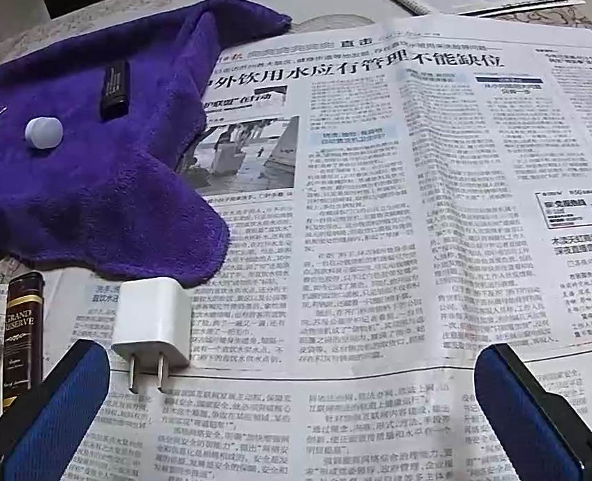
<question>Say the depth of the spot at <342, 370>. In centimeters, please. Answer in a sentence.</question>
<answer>The spot at <342, 370> has a depth from the camera of 15.8 cm.</answer>
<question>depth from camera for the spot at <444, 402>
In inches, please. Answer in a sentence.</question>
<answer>Measured from the camera, the spot at <444, 402> is 5.6 in away.</answer>
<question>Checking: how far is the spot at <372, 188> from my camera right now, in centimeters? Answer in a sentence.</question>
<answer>The spot at <372, 188> sits 20.9 cm from the camera.</answer>
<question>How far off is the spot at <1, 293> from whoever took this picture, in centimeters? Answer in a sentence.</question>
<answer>The distance from the camera to the spot at <1, 293> is 20.7 cm.</answer>
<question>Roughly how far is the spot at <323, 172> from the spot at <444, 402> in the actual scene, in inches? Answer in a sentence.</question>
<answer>From the spot at <323, 172> to the spot at <444, 402> it is 5.1 in.</answer>
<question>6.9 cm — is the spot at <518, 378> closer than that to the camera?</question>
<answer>no</answer>
